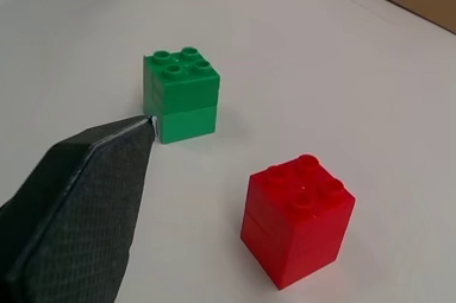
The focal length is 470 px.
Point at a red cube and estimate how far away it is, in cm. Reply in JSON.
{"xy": [299, 208], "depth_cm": 16.9}
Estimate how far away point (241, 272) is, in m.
0.185
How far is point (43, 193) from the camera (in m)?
0.063
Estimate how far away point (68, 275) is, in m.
0.062
